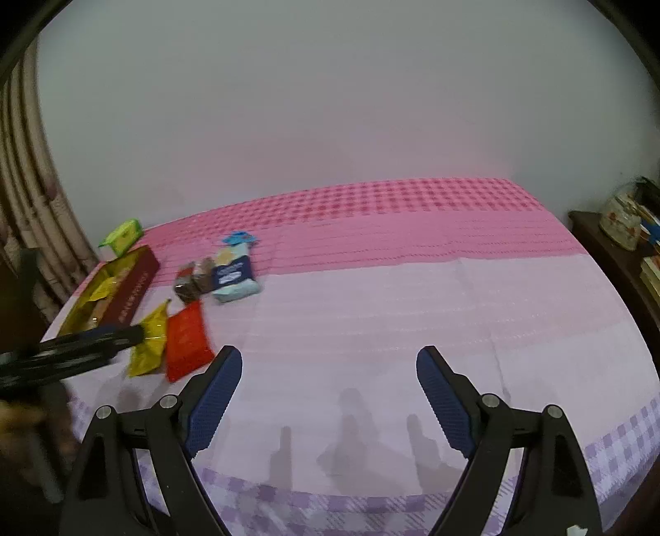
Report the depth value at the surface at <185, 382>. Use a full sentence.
The camera sees the surface at <185, 382> at a depth of 22.1 cm.
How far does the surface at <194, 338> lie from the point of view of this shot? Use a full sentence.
Looking through the camera, the surface at <194, 338> is about 24.8 cm away.
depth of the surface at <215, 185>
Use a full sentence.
The depth of the surface at <215, 185> is 56.4 cm.
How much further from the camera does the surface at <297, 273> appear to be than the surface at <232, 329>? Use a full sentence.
Seen from the camera, the surface at <297, 273> lies further off than the surface at <232, 329> by about 5.3 cm.
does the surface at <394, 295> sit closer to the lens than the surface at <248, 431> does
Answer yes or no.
No.
